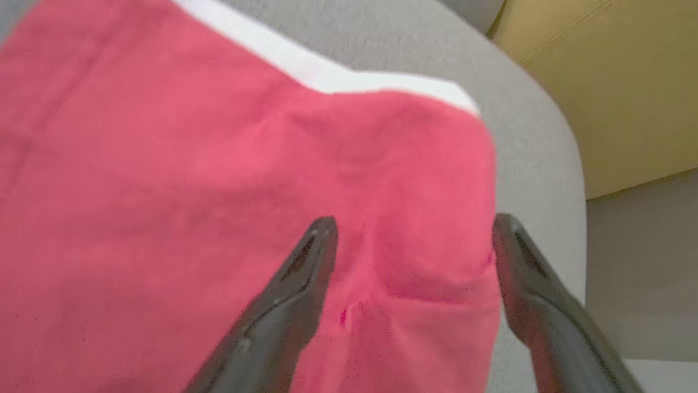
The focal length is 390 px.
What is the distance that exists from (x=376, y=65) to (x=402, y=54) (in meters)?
0.03

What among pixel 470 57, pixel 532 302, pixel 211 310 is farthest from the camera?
pixel 470 57

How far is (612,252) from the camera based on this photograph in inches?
19.78

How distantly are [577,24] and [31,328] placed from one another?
442 millimetres

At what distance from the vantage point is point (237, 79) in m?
0.20

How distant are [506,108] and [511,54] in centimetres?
15.6

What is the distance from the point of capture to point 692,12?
0.911 ft

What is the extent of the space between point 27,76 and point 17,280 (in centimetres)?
7.8

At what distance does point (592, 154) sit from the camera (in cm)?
45.2

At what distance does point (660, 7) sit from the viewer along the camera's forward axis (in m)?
0.29

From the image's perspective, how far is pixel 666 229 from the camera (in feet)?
1.46

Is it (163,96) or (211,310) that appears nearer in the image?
(211,310)

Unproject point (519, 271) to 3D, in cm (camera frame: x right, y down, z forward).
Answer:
(3.8, 1.7, 8.3)

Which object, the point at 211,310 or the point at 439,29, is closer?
the point at 211,310

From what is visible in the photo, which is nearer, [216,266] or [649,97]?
[216,266]

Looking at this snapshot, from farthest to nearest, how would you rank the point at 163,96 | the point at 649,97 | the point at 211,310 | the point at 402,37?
the point at 649,97
the point at 402,37
the point at 163,96
the point at 211,310

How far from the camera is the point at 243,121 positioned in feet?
0.62

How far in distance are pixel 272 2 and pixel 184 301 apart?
162mm

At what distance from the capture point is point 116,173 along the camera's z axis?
0.525ft

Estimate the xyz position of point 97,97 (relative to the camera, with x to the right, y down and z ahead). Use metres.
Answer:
(-0.099, -0.039, 0.168)

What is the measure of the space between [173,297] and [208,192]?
43mm

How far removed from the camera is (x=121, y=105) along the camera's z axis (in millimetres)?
171

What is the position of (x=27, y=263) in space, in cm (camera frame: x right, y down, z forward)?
(-10.0, 2.1, 13.4)
